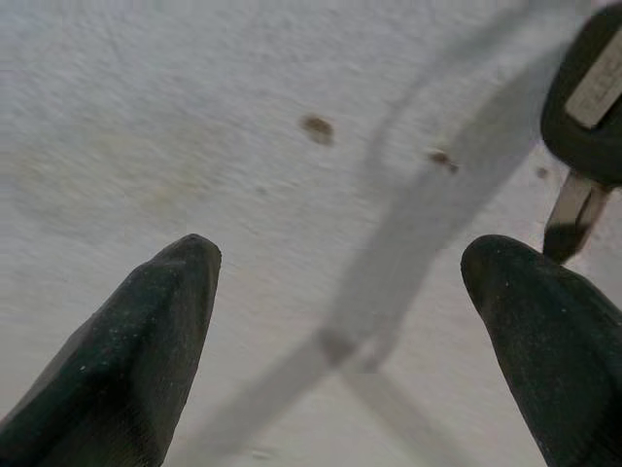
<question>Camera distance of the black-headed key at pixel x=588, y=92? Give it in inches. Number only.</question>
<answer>3.5</answer>
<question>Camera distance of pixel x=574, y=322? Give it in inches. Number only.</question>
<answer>2.6</answer>
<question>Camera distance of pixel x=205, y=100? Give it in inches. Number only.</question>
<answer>4.2</answer>
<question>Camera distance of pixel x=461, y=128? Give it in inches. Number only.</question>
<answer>4.0</answer>
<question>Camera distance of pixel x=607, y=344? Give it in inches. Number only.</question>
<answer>2.4</answer>
